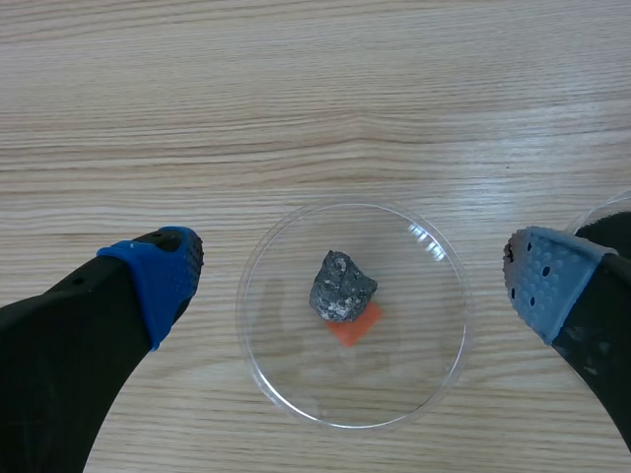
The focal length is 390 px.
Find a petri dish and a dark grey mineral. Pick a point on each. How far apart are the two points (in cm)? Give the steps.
Petri dish: pixel (378, 383), depth ≈ 15.6 cm
Dark grey mineral: pixel (342, 291), depth ≈ 15.6 cm
Gap in the image plane ≈ 4.0 cm
Depth gap = 15.6 - 15.6 = 0.0 cm
Distance = √(gap in the image plane² + depth gap²) = √(4.0² + 0.0²) = 4.0 cm
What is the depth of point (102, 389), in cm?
7.5
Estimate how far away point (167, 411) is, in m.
0.164
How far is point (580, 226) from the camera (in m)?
0.159
